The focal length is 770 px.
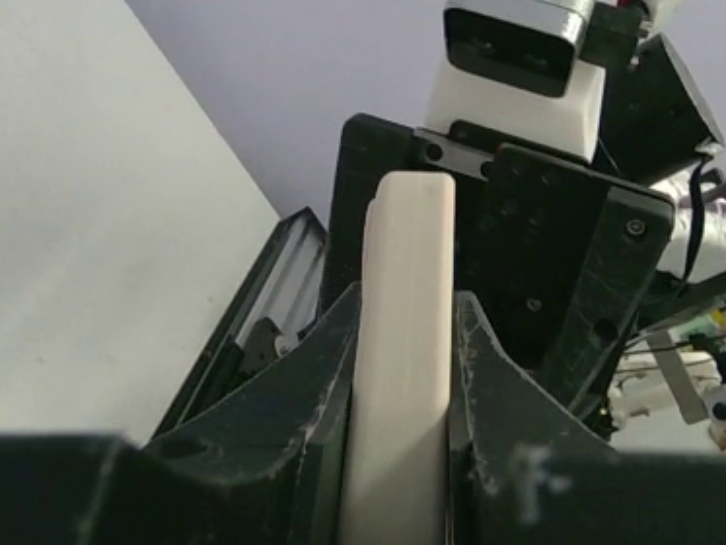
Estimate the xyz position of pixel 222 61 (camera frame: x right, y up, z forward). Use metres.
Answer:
(-0.149, 0.226, 0.820)

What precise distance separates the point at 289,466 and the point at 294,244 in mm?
788

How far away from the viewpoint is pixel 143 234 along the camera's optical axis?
0.634 m

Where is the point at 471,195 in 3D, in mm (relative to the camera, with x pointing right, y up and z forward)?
(35, 25, 246)

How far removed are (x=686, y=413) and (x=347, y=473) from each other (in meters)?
0.980

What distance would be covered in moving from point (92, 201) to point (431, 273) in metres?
0.540

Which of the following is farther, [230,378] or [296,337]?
[296,337]

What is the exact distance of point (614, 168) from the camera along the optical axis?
11.91 inches

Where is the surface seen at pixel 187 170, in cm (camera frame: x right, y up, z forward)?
(-16.2, 9.6, 72.9)

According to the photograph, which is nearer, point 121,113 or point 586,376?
point 586,376

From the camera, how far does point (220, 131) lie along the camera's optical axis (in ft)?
2.813

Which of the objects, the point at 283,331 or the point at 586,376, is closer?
the point at 586,376

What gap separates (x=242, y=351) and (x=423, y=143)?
46.4 cm

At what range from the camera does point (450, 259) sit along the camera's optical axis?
108 mm

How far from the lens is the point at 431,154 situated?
0.247 meters

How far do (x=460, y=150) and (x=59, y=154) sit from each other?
0.429m

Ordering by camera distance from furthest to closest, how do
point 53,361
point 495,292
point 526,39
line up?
point 53,361 → point 495,292 → point 526,39

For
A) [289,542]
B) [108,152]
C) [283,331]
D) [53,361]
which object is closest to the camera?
[289,542]

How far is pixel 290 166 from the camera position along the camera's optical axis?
2.880ft

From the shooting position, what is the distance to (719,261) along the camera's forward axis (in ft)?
1.772

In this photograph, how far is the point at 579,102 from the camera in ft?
0.791

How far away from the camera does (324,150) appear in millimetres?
869

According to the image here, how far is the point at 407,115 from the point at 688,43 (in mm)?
317
